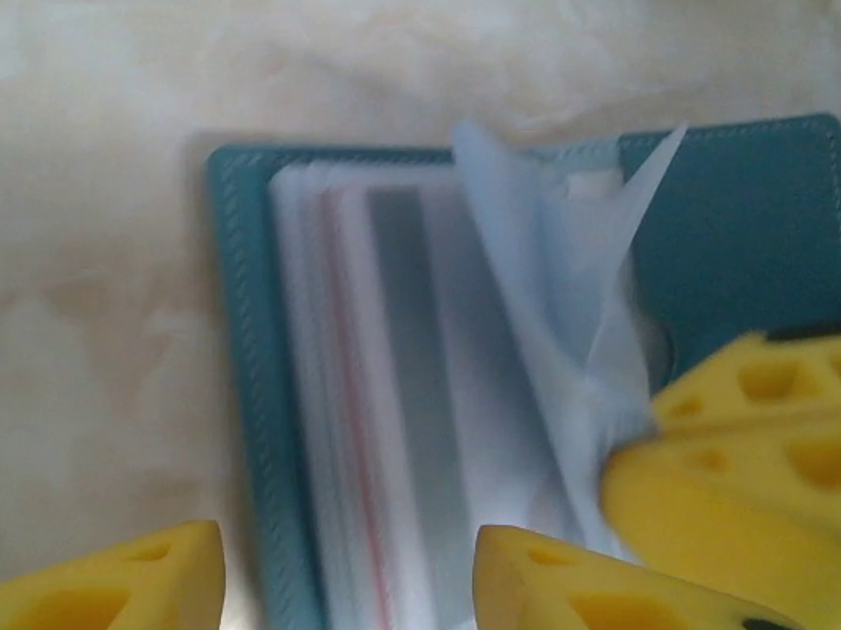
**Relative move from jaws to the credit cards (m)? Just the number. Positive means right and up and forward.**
(+0.006, +0.005, +0.029)

